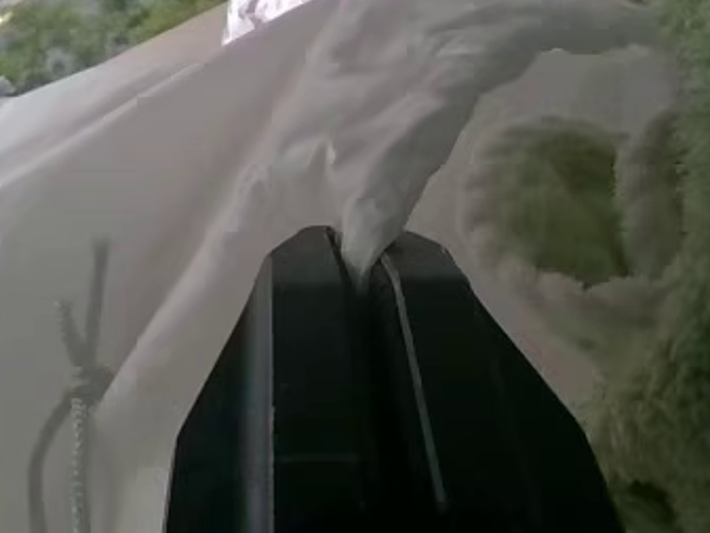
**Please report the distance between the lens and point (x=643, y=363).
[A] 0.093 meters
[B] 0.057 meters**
A

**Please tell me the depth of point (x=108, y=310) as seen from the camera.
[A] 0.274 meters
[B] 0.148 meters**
B

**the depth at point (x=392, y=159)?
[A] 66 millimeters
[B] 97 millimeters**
B

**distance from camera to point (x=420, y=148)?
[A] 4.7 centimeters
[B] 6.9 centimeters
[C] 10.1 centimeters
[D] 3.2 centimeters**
C

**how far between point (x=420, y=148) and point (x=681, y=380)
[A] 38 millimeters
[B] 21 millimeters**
A

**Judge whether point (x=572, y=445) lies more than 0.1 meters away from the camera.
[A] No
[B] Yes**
A

